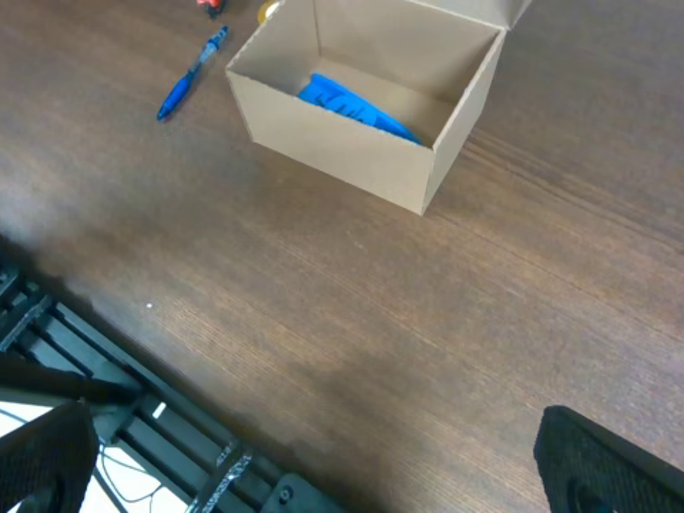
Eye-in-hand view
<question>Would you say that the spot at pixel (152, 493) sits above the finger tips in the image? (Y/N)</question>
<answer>N</answer>
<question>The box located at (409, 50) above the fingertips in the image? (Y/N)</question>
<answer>Y</answer>
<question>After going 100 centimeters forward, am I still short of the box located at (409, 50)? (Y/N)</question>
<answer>N</answer>
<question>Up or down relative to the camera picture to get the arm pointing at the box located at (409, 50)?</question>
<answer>up</answer>
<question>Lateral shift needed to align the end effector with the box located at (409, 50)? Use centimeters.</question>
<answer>8.6 to the right</answer>
